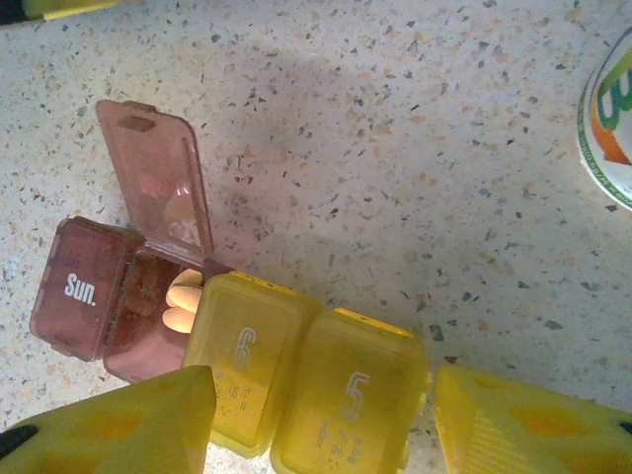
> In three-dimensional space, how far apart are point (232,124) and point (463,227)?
81 mm
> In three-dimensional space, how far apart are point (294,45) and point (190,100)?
42 mm
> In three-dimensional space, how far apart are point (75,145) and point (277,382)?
127 mm
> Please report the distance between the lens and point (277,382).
92 mm
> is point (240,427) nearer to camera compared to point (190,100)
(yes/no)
Yes
